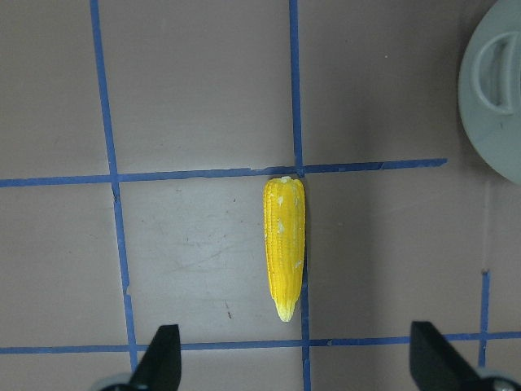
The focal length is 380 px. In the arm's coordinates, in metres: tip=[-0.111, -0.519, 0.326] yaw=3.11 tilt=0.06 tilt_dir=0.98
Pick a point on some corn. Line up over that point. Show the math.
Corn: at (285, 205)
Going straight down, the gripper lands at: (280, 209)
Error right in the picture: about 0.005 m
Error up in the picture: about 0.005 m
Picture right, in the arm's axes = (cos(yaw), sin(yaw)) = (cos(3.11), sin(3.11)) = (-1.000, 0.032)
Picture up, in the arm's axes = (-sin(yaw), cos(yaw)) = (-0.032, -1.000)
Move = error right * picture right + error up * picture up = 0.005 * (-1.000, 0.032) + 0.005 * (-0.032, -1.000) = (-0.005, -0.005) m
Goal = tip + move = (-0.111, -0.519) + (-0.005, -0.005) = (-0.116, -0.524) m
Distance to move = sqrt((-0.005)^2 + (-0.005)^2) = 0.007 m
Lined up before moving (within 0.02 m)? 0.007 < 0.02, so yes
